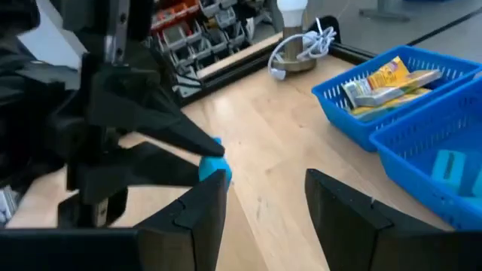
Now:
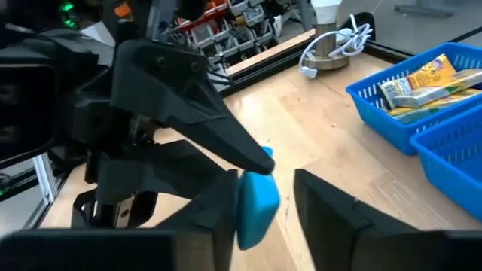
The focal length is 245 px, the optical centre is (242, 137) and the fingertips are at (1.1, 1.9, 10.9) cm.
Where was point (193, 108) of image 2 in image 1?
[154, 115]
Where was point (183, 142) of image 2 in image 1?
[146, 144]
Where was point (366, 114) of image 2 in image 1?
[331, 114]
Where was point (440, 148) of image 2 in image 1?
[396, 145]
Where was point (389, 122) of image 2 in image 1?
[351, 121]
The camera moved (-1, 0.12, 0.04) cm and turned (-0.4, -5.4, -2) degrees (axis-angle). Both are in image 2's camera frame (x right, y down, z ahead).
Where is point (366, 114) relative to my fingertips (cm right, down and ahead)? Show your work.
Match in image 1: (331, 114)
Lens distortion: small
Corrected for the turn = (331, 114) rotated by (0.4, 5.4, 2) degrees = (359, 115)
Disparity in x = 359 − 366 = -7 px, too small to triangulate
Depth ≈ 31.2 cm
Right of the camera ≈ 16.0 cm
Down from the camera ≈ -3.0 cm
Offset = (right, down, depth) − fingertips = (16.0, -3.0, 31.2) − (1.1, 1.9, 10.9) = (14.9, -4.9, 20.3) cm
Between the fingers? no
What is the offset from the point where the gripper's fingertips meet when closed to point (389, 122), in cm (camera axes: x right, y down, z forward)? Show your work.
Match in image 1: (351, 121)
Lens distortion: small
Corrected for the turn = (351, 121) rotated by (0.4, 5.4, 2) degrees = (381, 123)
Disparity in x = 381 − 389 = -8 px, too small to triangulate
Depth ≈ 26.0 cm
Right of the camera ≈ 15.8 cm
Down from the camera ≈ -1.6 cm
Offset = (right, down, depth) − fingertips = (15.8, -1.6, 26.0) − (1.1, 1.9, 10.9) = (14.7, -3.5, 15.1) cm
Between the fingers? no
